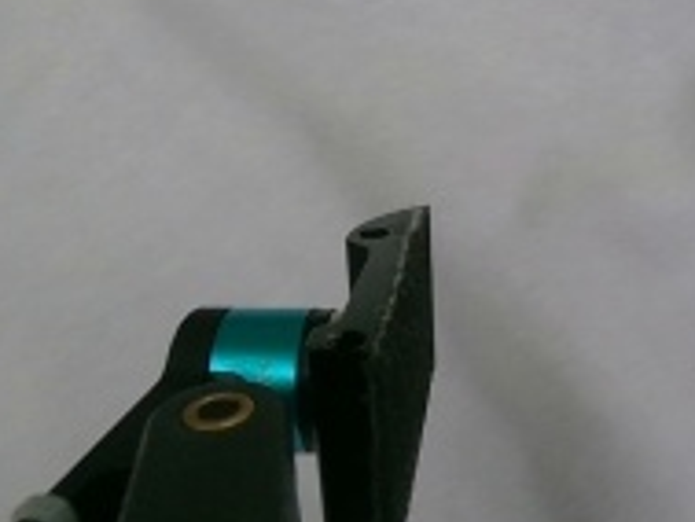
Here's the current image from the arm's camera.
The z-distance from the camera to the point at (446,314) is 19.0cm.
Between the point at (9,196) and the point at (340,420), the distance is 18.3cm.
The distance from the camera to the point at (340,420) is 7.5cm.
